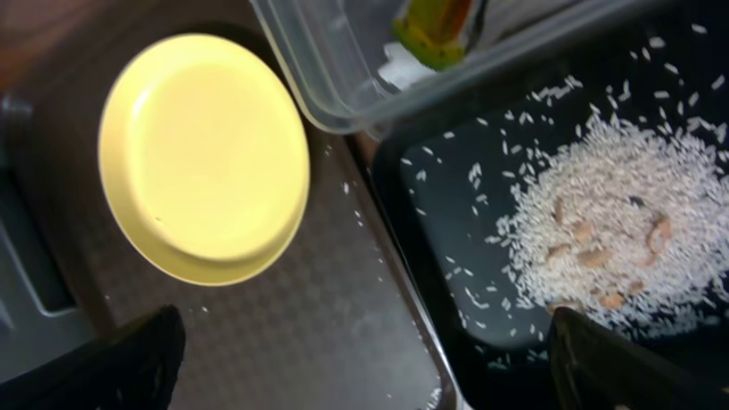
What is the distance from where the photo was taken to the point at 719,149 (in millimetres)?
201

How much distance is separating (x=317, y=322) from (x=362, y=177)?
12.0 cm

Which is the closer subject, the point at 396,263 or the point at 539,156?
the point at 539,156

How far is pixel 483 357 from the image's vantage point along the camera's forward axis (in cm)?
25.3

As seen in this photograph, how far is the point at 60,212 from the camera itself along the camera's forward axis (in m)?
0.345

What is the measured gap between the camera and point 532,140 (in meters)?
0.226

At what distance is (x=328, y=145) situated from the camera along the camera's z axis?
0.861 feet

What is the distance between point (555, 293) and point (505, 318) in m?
0.036

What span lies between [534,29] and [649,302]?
176 mm

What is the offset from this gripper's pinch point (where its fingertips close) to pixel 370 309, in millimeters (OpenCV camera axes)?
(7, 43, 177)

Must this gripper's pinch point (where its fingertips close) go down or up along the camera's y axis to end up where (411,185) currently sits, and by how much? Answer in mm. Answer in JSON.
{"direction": "up", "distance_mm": 47}

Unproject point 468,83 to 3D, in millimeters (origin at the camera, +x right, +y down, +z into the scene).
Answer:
(66, -74, 227)

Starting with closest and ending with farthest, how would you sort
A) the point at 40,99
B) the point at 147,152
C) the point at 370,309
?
1. the point at 370,309
2. the point at 147,152
3. the point at 40,99

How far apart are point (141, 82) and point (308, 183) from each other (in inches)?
6.28

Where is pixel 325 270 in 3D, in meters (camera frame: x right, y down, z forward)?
(-0.027, 0.050, 0.278)

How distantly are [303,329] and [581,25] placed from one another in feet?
0.902

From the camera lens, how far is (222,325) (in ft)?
1.023

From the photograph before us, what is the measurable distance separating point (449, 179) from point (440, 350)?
116mm

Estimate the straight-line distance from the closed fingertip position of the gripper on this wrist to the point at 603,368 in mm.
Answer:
53

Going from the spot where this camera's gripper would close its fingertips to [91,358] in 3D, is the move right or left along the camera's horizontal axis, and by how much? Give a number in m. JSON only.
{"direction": "left", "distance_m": 0.048}

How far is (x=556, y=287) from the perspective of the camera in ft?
0.766

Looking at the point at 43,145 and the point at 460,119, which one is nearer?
the point at 460,119

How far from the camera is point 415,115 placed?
0.241m

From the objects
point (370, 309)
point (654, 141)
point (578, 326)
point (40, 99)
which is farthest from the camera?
point (40, 99)

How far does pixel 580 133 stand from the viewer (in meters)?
0.218

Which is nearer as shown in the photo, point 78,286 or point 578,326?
point 578,326

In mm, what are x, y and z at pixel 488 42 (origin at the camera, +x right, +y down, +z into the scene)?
(70, -88, 202)
